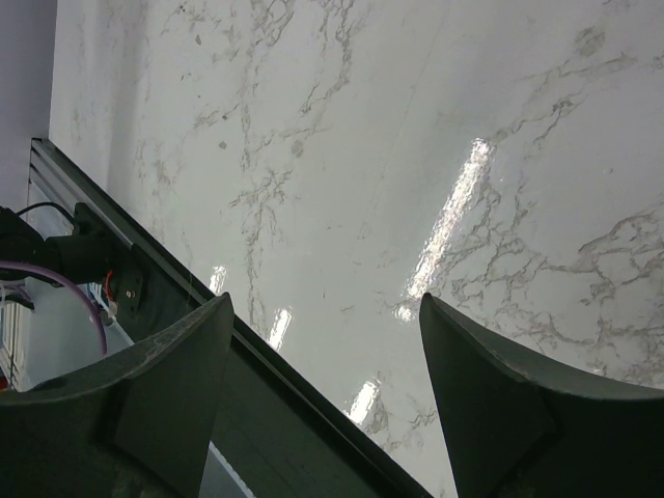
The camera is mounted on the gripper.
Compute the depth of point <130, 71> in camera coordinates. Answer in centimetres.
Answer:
45.9 cm
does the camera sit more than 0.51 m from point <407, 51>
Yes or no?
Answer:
no
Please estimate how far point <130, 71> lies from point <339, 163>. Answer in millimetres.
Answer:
321 mm
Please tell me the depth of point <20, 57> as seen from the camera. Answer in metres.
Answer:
0.610 m
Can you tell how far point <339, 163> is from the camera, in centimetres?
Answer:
29.3 cm
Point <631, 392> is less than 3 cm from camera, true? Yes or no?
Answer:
no
